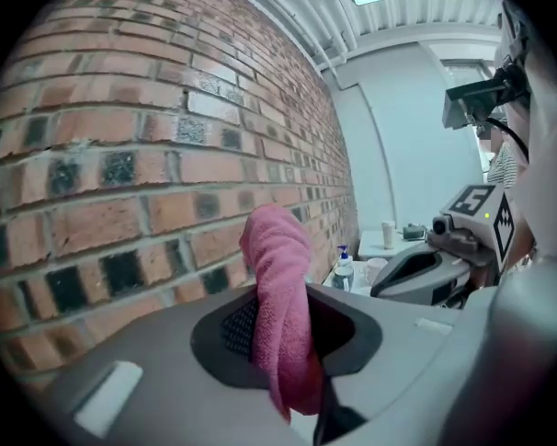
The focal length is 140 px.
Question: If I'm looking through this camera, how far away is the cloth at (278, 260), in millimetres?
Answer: about 94 millimetres

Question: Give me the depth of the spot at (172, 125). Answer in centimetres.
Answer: about 14.5 centimetres

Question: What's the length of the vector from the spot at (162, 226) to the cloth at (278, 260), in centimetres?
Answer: about 15.5 centimetres

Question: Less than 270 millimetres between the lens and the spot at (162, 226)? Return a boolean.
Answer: true

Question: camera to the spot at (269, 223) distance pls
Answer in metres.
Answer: about 0.110 metres

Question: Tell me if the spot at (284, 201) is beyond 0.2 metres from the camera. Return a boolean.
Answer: true

